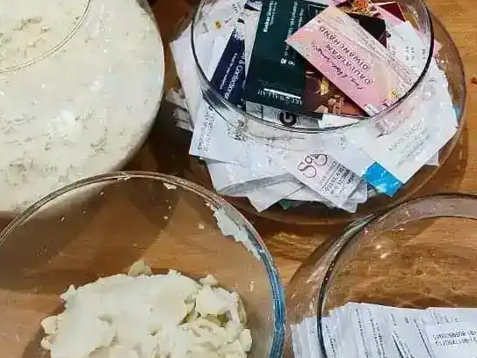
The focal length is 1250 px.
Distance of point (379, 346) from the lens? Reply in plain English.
The picture puts point (379, 346) at a depth of 79.9 cm.
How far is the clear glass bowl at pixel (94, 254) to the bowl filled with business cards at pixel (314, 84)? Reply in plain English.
As the crow flies, the clear glass bowl at pixel (94, 254) to the bowl filled with business cards at pixel (314, 84) is 19.3 cm.
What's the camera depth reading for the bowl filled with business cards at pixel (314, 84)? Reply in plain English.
The picture puts the bowl filled with business cards at pixel (314, 84) at a depth of 86.9 cm.
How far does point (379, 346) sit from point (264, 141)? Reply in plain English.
As the crow flies, point (264, 141) to point (379, 346) is 15.5 cm.
